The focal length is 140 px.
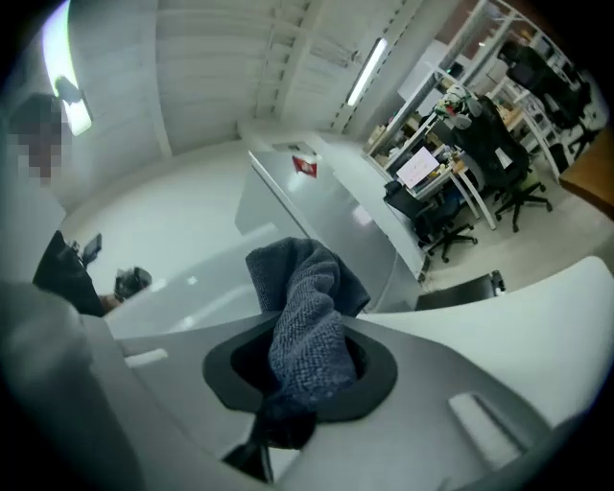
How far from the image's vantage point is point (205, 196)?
3.480 feet

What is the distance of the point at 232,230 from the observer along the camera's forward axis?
1.024 m

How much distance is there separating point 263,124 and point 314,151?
0.750 metres

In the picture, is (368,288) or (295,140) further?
(295,140)

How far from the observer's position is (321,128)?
7.900 feet

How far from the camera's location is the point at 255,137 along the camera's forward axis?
129.3 centimetres

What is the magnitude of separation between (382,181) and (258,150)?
1.902 m

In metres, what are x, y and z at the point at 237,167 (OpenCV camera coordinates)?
(-0.708, -0.751, 1.301)

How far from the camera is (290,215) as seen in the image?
0.547m

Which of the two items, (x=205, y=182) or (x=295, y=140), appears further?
(x=295, y=140)

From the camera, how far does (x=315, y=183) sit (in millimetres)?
662

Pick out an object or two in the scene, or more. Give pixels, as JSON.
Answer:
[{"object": "knitted cloth", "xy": [307, 307]}]

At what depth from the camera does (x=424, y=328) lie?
0.171m

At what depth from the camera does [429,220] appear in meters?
1.215

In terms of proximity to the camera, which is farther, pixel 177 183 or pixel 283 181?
pixel 177 183

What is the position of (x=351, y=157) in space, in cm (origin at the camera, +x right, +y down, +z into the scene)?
(73.8, -137.8, 214.8)

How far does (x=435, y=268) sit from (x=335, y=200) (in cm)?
143.6

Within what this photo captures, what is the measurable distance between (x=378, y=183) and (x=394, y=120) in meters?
1.042
